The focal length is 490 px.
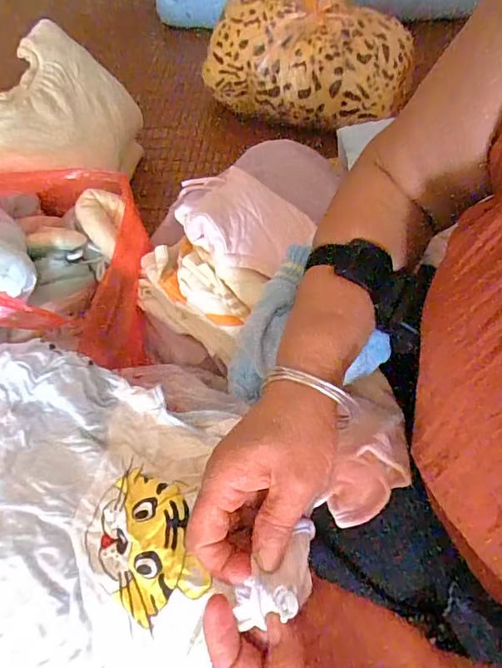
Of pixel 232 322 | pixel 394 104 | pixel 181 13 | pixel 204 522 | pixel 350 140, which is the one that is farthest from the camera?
pixel 181 13

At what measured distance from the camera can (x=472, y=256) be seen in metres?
0.260

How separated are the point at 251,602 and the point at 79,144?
1.938 ft

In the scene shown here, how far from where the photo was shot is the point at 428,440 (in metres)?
0.331

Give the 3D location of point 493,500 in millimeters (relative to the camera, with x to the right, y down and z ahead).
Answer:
(137, 93, 277)

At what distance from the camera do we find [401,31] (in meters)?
0.755

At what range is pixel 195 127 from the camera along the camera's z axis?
0.846 m

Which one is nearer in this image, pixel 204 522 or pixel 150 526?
pixel 204 522

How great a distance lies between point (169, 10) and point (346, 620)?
1.320m

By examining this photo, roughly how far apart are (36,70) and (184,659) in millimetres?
684

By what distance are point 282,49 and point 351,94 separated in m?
0.135

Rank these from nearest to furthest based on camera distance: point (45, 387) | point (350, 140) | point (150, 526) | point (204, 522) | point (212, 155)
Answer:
point (204, 522), point (150, 526), point (45, 387), point (350, 140), point (212, 155)

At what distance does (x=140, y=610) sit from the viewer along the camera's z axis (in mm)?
321

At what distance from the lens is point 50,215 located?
0.595m

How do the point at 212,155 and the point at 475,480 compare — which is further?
the point at 212,155

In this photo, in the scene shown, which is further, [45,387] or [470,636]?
[45,387]

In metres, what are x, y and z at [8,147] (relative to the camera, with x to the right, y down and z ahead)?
(-0.280, -0.217, 0.561)

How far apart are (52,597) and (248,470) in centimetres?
15.6

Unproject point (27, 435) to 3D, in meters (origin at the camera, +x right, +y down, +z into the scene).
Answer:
(-0.171, 0.076, 0.393)

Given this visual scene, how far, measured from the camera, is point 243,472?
28.3cm

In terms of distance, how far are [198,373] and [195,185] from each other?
0.234m

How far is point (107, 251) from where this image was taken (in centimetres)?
53.8

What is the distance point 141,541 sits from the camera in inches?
13.20
